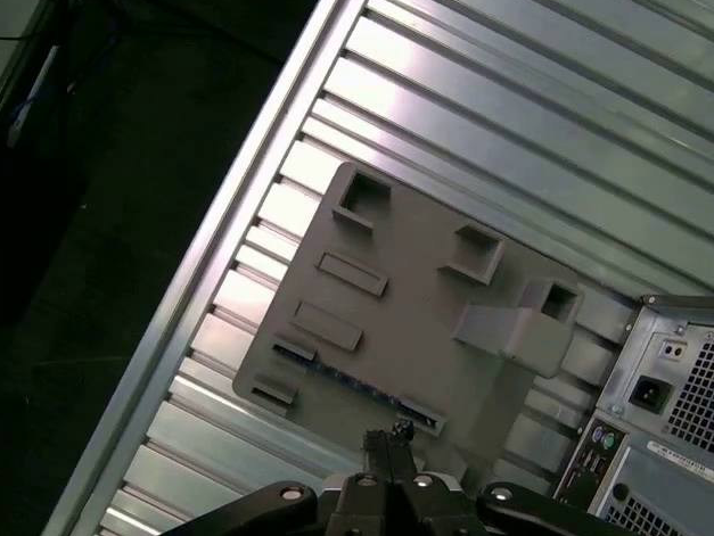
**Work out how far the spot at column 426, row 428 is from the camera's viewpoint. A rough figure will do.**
335 mm

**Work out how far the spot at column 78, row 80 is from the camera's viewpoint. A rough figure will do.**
1123 mm

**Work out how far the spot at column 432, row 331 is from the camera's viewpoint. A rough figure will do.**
361 mm

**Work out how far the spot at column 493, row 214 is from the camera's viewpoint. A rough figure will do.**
373 mm

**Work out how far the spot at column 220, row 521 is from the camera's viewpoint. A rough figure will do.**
93 mm

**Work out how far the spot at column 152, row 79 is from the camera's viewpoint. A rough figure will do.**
1208 mm

